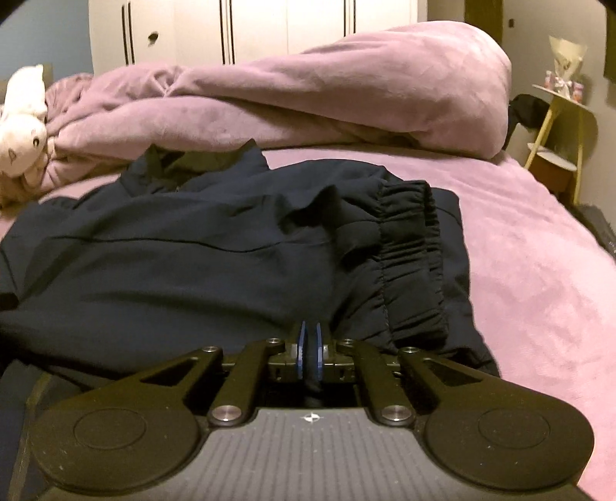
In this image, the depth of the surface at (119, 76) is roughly 48 centimeters.
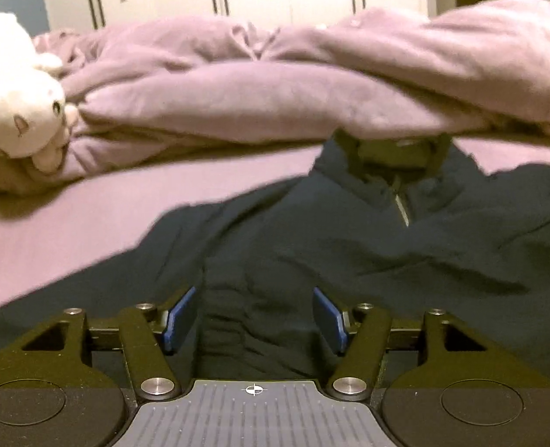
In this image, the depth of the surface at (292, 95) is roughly 44 centimeters.
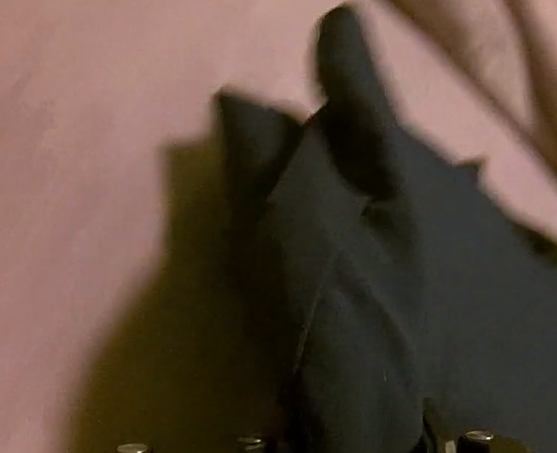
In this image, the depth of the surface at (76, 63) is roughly 28 centimeters.
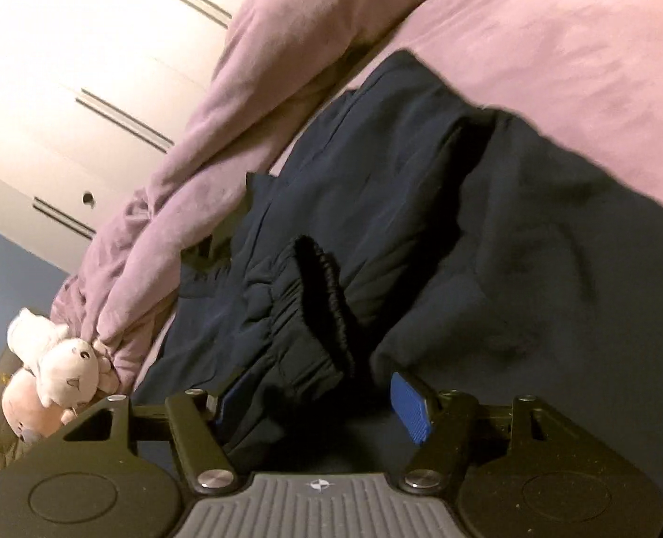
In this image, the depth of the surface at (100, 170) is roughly 181 centimeters.
